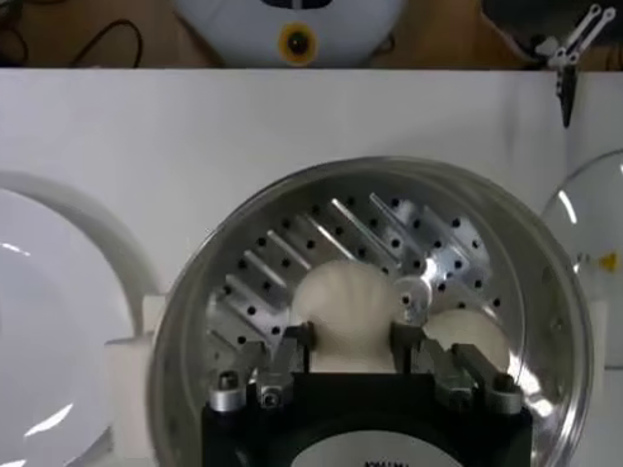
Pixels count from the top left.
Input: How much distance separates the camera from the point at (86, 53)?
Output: 111.0 cm
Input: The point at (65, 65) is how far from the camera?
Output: 110.7 cm
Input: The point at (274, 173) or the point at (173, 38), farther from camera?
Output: the point at (173, 38)
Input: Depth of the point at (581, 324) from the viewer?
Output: 27.1 cm
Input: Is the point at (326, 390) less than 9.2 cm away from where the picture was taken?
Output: no
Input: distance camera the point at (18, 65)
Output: 109.5 cm
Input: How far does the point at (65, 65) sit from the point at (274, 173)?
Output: 95.9 cm
